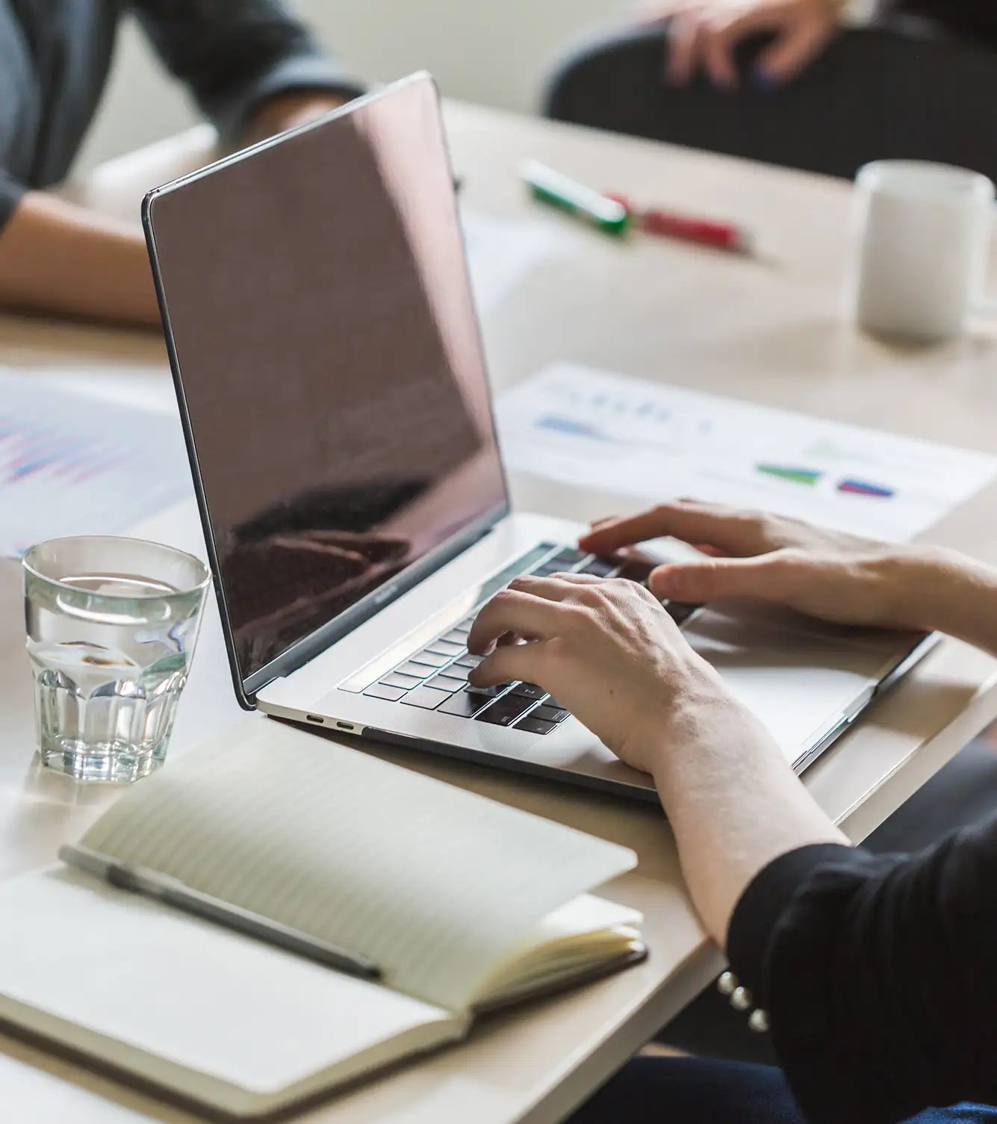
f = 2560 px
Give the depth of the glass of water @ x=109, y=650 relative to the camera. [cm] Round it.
approx. 105 cm

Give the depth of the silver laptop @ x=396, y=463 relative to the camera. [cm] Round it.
approx. 122 cm

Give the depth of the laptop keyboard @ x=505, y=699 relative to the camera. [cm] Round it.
approx. 112 cm

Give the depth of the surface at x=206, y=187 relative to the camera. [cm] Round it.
approx. 110 cm

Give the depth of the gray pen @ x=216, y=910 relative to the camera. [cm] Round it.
approx. 96 cm

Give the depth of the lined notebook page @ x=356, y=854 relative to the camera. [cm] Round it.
approx. 97 cm

